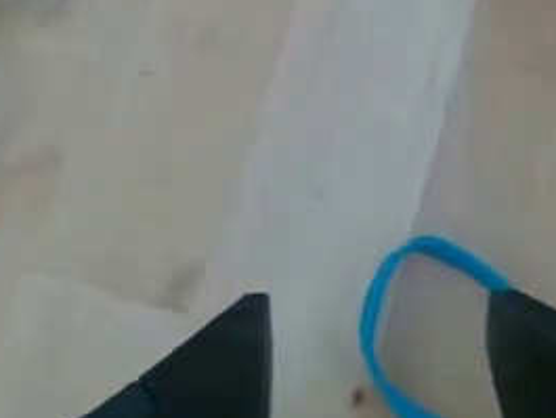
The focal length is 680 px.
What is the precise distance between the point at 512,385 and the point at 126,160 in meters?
0.120

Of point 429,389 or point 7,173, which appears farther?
point 7,173

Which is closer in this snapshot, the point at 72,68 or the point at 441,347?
the point at 441,347

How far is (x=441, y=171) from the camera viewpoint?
16.6cm

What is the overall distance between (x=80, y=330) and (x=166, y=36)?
81 millimetres

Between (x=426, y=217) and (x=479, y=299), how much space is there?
0.075 ft

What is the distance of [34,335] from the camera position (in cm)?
17.4

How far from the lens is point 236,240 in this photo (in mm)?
171

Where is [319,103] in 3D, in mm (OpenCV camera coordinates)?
(11, -27, 176)

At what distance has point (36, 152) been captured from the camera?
18.6 centimetres

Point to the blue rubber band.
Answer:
(422, 360)

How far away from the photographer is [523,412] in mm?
89

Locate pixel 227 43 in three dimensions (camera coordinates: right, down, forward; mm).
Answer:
(-13, -45, 184)

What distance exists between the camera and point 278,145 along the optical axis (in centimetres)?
17.5

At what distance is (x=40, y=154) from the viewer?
0.186 meters

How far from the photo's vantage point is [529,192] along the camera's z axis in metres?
0.161

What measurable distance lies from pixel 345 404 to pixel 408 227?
0.145ft
